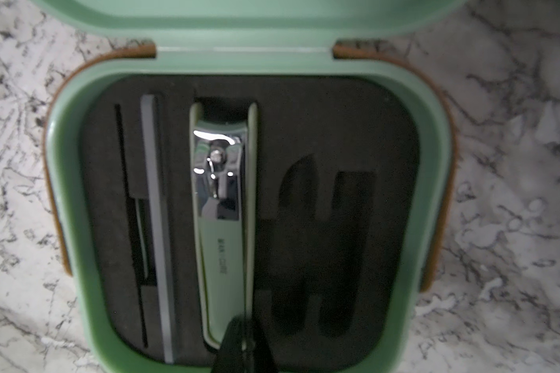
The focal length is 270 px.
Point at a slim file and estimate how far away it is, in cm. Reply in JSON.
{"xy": [157, 223], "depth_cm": 8.3}
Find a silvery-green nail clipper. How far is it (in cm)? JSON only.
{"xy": [224, 223], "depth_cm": 8.2}
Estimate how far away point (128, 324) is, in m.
0.097
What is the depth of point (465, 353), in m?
0.111
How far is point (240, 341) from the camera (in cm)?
8.1
